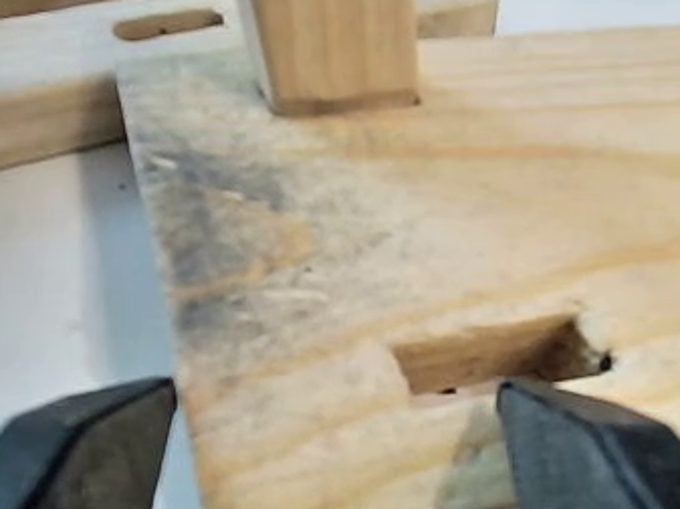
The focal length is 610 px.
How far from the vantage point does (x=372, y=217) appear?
0.425ft

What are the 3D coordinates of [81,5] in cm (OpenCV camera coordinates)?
(-8.3, -7.8, 21.3)

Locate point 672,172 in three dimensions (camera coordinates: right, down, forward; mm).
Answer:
(77, -18, 151)

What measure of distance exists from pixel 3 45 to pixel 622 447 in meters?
0.199

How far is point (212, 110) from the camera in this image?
159mm

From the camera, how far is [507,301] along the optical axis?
11.6 centimetres

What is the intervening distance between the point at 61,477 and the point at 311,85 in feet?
0.396

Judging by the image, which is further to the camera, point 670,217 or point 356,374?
point 670,217

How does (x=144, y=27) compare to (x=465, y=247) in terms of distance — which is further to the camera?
(x=144, y=27)

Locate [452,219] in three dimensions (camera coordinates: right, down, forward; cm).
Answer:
(2.3, -0.7, 13.1)

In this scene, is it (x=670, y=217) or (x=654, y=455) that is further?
(x=670, y=217)

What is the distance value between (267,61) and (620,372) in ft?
0.342

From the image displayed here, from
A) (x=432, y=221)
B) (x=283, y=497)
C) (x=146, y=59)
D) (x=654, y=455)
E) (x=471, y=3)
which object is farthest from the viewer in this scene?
(x=471, y=3)

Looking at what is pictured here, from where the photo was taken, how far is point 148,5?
0.210 m

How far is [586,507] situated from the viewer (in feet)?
0.215

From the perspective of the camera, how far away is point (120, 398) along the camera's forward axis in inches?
3.10

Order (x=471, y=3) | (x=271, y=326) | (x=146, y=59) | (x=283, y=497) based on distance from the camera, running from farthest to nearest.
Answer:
(x=471, y=3) > (x=146, y=59) > (x=271, y=326) > (x=283, y=497)

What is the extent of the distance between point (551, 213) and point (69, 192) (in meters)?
0.132

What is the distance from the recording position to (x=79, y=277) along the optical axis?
0.157 meters

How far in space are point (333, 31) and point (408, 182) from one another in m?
0.040

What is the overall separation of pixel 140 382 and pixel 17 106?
121 millimetres

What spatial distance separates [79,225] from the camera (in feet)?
0.563

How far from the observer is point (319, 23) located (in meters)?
0.151
